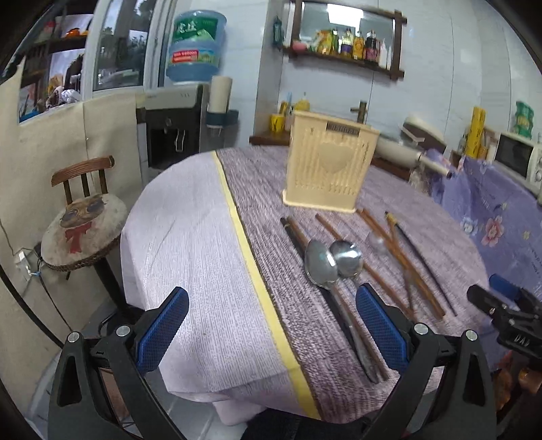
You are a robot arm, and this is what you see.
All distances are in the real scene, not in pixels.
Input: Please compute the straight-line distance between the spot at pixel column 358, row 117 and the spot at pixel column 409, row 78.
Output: Roughly 50.4 cm in a straight line.
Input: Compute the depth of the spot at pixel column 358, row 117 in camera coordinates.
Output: Approximately 103.3 cm.
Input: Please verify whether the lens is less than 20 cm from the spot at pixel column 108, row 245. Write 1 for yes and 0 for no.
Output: 0
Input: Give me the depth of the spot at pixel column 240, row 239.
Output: Estimated at 25.4 cm.
